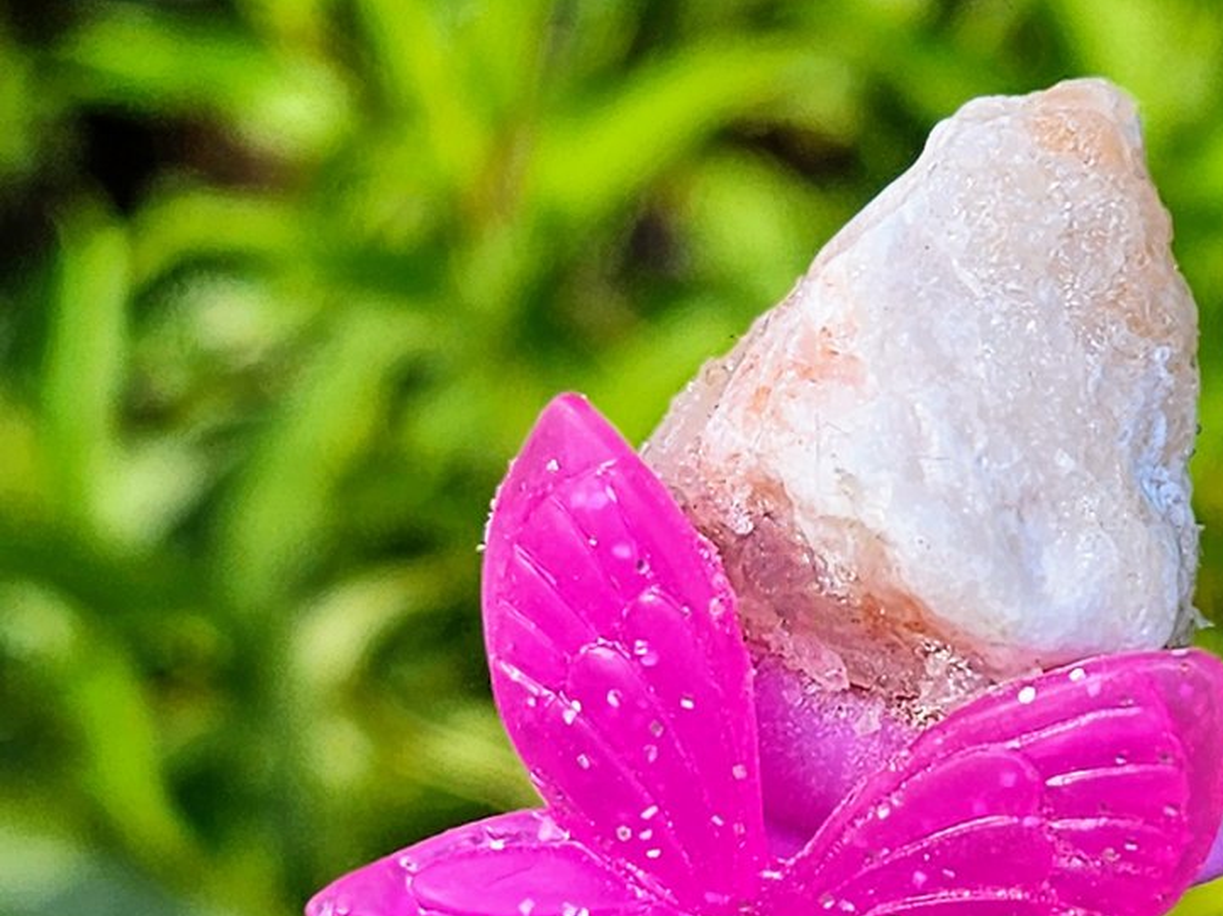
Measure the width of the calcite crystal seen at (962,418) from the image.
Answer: 0.016 m.
